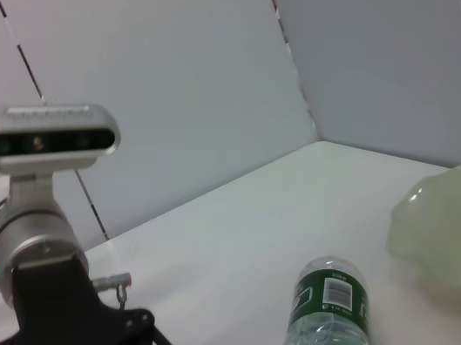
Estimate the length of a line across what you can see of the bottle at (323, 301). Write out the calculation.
Real size: about 5.5 cm
Opposite edges: (294, 301), (367, 301)
Size in pixels = 367 - 294 = 73 px
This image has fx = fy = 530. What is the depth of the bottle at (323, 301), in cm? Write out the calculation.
Depth = focal length * real size / size in pixels = 530 * 5.5 / 73 = 39.9 cm
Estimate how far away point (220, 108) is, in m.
0.890
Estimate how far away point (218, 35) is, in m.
0.868
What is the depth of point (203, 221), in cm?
77.6
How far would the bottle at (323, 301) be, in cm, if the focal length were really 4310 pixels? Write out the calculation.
Depth = focal length * real size / size in pixels = 4310 * 5.5 / 73 = 324.7 cm
